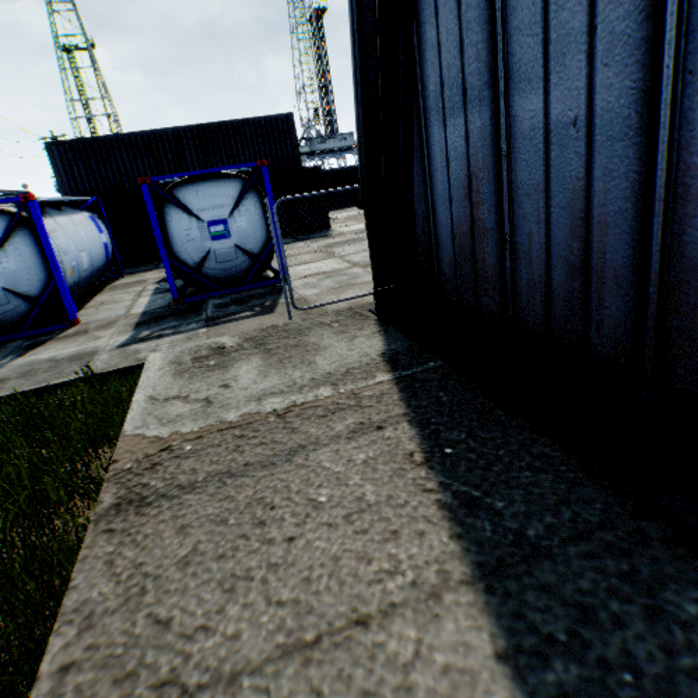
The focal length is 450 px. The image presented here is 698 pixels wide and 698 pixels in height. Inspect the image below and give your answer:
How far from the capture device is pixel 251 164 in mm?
10562

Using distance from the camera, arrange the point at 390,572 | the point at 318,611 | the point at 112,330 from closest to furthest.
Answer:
the point at 318,611, the point at 390,572, the point at 112,330

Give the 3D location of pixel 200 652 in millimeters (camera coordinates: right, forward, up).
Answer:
(-659, 2060, -1336)

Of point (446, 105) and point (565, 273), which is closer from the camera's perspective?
point (565, 273)

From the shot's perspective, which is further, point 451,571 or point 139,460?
point 139,460

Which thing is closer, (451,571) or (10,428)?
(451,571)

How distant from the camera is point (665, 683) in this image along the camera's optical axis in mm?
1699

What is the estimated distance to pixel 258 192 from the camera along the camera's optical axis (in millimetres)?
11018

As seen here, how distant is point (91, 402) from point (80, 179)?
20779mm

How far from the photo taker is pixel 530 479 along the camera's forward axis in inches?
109

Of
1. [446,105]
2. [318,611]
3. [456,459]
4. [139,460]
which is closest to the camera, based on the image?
[318,611]

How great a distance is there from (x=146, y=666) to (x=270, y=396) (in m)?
2.47

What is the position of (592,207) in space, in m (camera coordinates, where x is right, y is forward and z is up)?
(1.50, 2.73, 0.88)

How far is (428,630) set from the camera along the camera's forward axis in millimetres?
2003

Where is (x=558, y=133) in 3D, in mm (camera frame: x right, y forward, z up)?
(1346, 2811, 1391)

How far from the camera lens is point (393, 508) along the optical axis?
106 inches

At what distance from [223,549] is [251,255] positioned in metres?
9.51

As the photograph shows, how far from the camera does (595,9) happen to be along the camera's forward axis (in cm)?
234

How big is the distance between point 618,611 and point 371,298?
725 centimetres

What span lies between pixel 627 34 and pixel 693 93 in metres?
0.50

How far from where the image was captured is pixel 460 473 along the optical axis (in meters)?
2.90

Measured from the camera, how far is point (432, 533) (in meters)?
2.49

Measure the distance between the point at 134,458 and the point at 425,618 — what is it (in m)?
2.63
